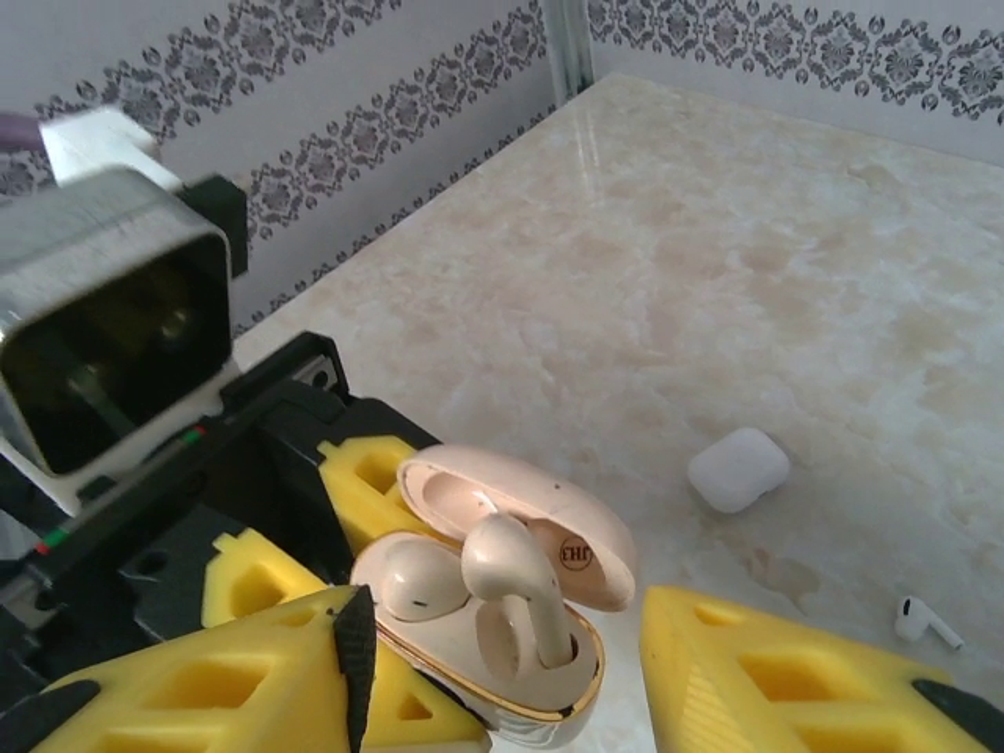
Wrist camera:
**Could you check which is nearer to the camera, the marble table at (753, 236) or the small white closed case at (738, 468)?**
small white closed case

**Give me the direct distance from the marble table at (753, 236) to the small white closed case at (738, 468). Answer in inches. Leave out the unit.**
9.8

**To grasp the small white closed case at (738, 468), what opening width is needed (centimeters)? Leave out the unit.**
6.0

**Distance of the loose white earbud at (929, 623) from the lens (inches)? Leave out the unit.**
12.8

